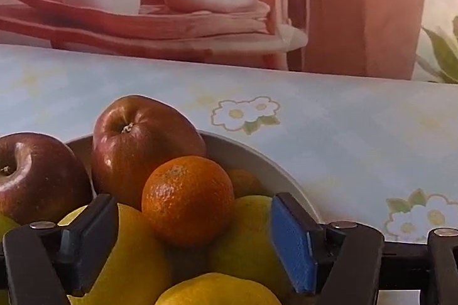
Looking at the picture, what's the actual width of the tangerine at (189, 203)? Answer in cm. Something like 3.7 centimetres.
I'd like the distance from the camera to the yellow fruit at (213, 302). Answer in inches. The yellow fruit at (213, 302) sits about 5.8 inches away.
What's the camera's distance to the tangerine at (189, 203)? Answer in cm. Its depth is about 17.7 centimetres.
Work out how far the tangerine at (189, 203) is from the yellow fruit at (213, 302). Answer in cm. Best guess: 4.1 centimetres.
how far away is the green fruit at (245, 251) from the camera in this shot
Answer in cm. That's 17.9 centimetres.
